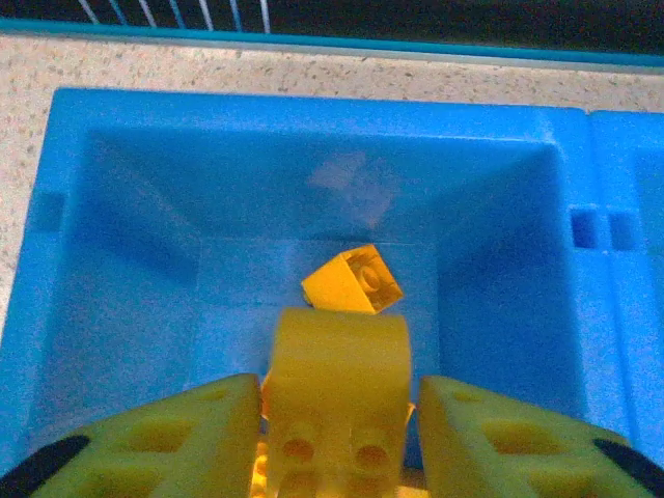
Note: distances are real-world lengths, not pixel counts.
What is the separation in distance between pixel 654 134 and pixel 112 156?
156mm

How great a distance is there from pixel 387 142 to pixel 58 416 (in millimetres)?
113

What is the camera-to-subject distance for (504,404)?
2.89 inches

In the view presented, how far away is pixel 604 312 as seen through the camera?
0.101 meters

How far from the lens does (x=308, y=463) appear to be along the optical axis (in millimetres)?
90

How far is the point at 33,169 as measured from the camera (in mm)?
223

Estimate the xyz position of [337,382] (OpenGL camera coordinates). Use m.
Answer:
(0.001, -0.029, -0.088)

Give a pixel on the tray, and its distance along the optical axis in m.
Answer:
(311,135), 0.111 m

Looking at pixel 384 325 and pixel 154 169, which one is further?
pixel 154 169

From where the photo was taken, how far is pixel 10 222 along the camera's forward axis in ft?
0.706

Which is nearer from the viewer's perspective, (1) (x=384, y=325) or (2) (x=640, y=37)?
(1) (x=384, y=325)

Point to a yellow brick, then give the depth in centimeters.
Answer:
(337, 353), 8.9 centimeters

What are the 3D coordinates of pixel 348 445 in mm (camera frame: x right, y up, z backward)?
(4, -44, -90)

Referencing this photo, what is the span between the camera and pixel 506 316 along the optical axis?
136 millimetres

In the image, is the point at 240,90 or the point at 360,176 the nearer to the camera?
the point at 360,176

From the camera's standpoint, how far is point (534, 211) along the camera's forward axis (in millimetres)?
120

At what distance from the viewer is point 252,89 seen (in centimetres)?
24.0

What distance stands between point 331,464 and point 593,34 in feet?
0.990

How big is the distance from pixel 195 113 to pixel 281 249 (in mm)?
104
